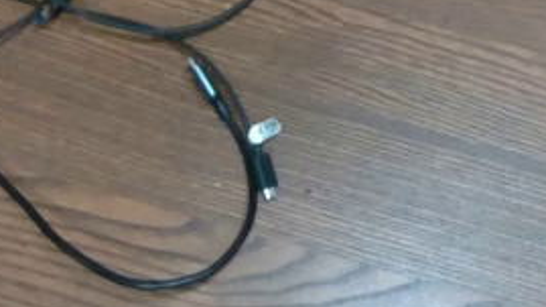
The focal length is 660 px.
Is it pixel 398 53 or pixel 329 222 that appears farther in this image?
pixel 398 53

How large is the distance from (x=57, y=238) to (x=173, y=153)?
79mm

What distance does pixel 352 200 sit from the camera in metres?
0.389

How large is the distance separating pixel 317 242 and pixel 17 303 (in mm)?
167

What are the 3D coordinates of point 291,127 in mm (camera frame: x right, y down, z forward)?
(12, -16, 405)

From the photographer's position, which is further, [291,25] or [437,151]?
[291,25]

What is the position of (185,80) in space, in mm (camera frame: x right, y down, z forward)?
(-53, -46, 416)

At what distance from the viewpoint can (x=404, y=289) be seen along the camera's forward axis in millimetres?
373

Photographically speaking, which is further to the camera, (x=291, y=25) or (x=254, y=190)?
(x=291, y=25)

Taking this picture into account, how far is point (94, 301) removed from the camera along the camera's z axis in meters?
0.376

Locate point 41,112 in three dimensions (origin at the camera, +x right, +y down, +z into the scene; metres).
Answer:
(-0.137, -0.025, 0.411)

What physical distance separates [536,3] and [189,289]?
29.1cm

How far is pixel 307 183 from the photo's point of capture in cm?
39.3

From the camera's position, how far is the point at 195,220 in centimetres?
38.9

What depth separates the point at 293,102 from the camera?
41.0cm

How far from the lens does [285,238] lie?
1.259 feet

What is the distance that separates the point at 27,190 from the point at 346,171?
0.604 feet

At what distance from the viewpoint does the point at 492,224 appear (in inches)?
15.07

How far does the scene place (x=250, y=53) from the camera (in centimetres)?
42.0

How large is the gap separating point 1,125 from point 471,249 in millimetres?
288
